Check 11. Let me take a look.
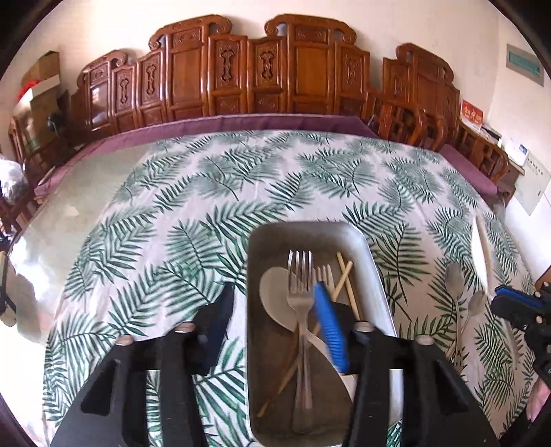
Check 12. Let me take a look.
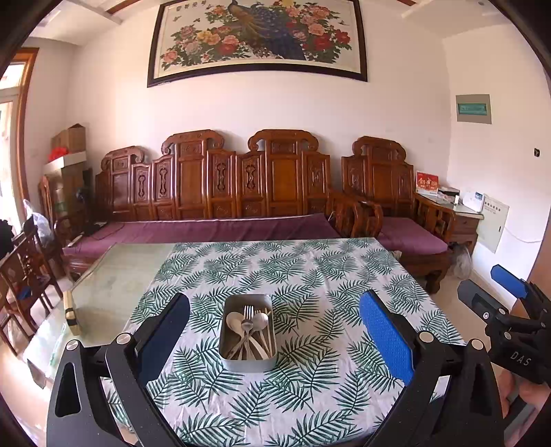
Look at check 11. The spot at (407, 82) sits 860 mm from the camera.
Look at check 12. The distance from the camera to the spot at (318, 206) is 1541 mm.
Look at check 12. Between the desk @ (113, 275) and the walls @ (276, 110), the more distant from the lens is the walls.
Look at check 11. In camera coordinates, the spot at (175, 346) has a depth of 64 mm.
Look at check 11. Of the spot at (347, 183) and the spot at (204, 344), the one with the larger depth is the spot at (347, 183).
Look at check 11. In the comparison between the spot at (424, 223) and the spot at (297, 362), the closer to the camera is the spot at (297, 362).
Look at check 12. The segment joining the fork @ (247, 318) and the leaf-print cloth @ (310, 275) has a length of 287 mm.
